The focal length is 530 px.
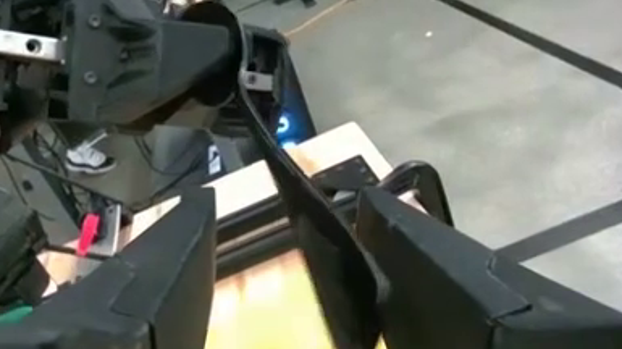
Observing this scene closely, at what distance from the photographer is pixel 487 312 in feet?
0.223

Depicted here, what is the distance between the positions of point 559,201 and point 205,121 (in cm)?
157.1

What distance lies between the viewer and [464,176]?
183.0cm

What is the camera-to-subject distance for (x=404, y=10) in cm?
319.6

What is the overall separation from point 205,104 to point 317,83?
260.2 cm

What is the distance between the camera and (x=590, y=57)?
2.164m

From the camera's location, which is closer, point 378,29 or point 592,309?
point 592,309

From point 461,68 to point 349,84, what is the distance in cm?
53.7

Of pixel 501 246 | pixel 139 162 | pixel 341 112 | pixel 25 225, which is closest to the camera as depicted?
pixel 25 225

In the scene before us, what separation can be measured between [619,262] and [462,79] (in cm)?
112.9

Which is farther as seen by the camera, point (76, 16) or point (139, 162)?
point (139, 162)

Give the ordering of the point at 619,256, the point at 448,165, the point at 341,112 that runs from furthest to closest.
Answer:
the point at 341,112, the point at 448,165, the point at 619,256

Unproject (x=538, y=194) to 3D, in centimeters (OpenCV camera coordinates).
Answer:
(67.1, 5.5, 166.5)

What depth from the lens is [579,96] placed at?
198.8cm

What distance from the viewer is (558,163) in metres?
1.738

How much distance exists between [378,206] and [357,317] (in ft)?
0.066

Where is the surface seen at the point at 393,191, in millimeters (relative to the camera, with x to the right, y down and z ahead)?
(76, 15, 512)

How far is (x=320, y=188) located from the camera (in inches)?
21.91

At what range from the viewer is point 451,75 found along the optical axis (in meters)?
2.405

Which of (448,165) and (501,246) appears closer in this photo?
(501,246)

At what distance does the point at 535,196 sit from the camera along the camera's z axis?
1663mm

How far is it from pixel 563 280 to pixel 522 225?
217 mm

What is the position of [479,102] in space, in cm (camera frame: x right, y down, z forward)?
(65.7, -29.0, 215.7)
